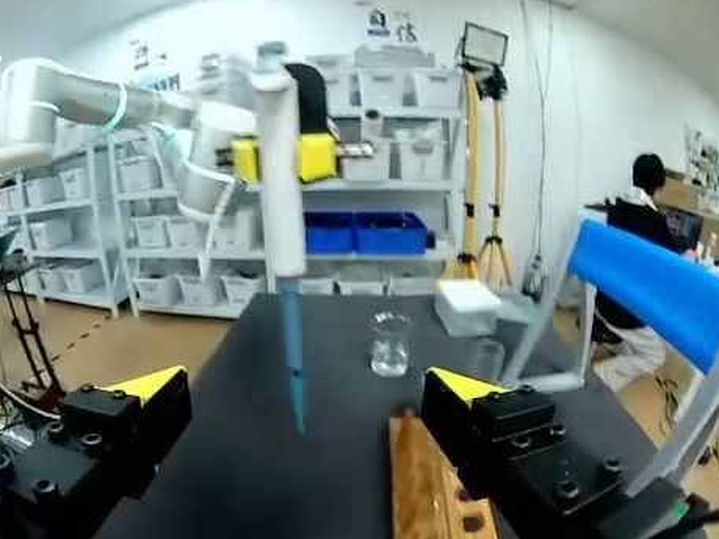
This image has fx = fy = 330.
**The pipette near (279, 188) — depth? Reply in plain English.**
The pipette near (279, 188) sits about 0.6 ft away.

**Which of the surface at (133, 25) and the rack near (436, 510) is at the greater distance from the camera? Reply in plain English.**
It would be the surface at (133, 25).

**depth of the surface at (403, 262)
Reply in plain English.**
It's roughly 7.9 ft from the lens.

**What's the depth of the surface at (198, 282) in this frame? Reply in plain English.**
Roughly 6.7 ft from the viewpoint.

